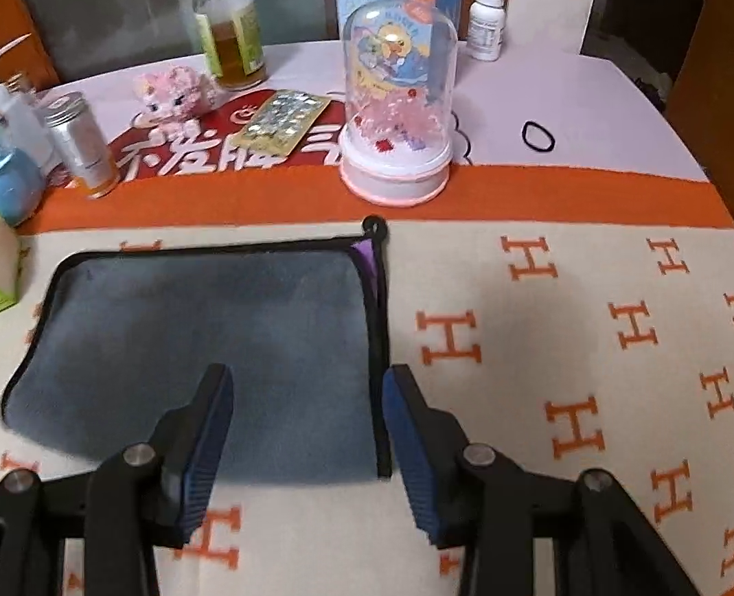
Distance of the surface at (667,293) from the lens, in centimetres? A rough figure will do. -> About 33 centimetres.
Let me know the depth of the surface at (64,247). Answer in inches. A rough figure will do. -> About 13 inches.
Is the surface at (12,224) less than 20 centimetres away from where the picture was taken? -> nope
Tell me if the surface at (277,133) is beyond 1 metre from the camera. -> nope
